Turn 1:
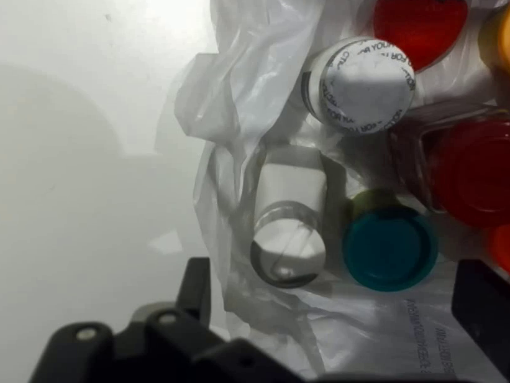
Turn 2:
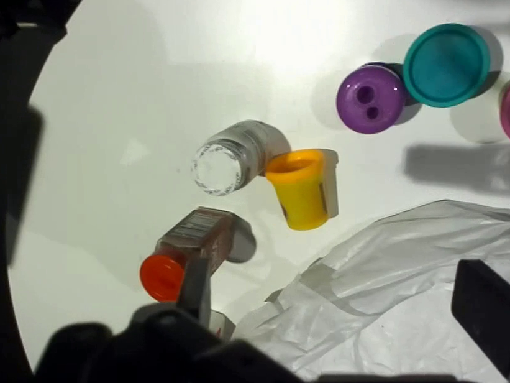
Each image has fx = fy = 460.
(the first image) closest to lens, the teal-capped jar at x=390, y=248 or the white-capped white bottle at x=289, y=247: the white-capped white bottle
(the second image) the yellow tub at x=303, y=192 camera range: 358 millimetres
